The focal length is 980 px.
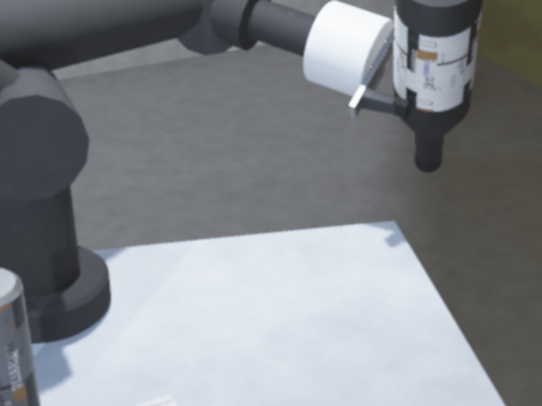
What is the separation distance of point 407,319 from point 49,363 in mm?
318

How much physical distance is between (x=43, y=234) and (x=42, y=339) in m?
0.09

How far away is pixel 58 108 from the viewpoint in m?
0.77

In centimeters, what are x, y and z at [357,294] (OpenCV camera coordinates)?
(8.2, 8.6, 92.5)

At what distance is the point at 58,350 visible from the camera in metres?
0.85

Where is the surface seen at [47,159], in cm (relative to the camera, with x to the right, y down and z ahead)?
(-17.8, -3.4, 78.7)

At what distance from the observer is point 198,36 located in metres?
1.00

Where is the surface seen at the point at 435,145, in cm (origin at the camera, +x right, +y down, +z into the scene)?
(17.3, -6.1, 103.1)

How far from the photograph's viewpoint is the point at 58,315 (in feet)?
2.77

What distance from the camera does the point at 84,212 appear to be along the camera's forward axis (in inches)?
115.15

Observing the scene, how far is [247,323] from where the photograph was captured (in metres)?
0.88

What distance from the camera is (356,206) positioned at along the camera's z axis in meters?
2.96

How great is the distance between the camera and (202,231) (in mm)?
2829

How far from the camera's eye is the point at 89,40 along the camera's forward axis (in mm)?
865
